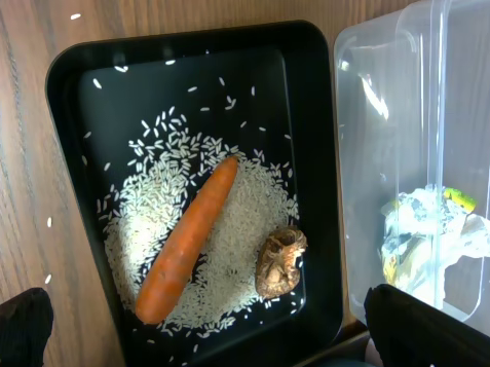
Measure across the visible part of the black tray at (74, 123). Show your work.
True span ≈ 19.1 cm
Opposite edges: (83, 216), (337, 190)
Span in pixels = sqrt((337 - 83)^2 + (216 - 190)^2) = 255 px
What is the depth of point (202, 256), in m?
0.269
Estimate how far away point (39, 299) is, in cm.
8.9
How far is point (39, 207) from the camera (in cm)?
21.7
